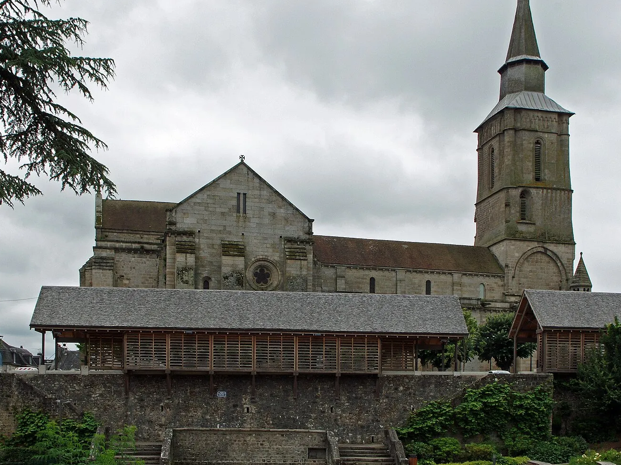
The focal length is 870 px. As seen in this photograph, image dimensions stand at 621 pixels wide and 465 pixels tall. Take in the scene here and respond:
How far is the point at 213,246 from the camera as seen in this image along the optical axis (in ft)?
169

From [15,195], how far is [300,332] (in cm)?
2157

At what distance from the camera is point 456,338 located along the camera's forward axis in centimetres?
3379

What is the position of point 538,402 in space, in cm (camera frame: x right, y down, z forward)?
(861, 641, 3275)

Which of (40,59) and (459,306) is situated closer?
(40,59)

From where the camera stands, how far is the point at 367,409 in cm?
3295

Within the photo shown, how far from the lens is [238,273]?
50712 millimetres

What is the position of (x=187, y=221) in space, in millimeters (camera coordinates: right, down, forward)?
(-7202, -652, 51281)

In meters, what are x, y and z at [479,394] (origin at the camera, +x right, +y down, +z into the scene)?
(6.35, 6.07, 32.61)

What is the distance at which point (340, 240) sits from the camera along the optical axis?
60.6 metres

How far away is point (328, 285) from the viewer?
5770 centimetres

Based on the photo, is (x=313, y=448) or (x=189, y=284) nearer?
(x=313, y=448)

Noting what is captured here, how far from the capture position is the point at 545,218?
66.9 m

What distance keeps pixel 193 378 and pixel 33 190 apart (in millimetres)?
21422

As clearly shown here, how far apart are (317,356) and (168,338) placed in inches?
220

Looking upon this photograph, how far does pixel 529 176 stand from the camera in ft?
222

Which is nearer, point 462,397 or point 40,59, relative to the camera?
point 40,59

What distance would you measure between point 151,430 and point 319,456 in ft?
20.3

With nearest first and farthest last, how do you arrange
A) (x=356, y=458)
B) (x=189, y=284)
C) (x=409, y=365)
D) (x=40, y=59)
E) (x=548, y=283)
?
(x=40, y=59) → (x=356, y=458) → (x=409, y=365) → (x=189, y=284) → (x=548, y=283)

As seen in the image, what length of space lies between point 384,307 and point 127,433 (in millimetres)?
19418

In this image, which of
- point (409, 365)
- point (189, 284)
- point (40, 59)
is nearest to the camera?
point (40, 59)

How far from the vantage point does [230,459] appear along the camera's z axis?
103 feet

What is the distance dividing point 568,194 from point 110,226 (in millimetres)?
35510
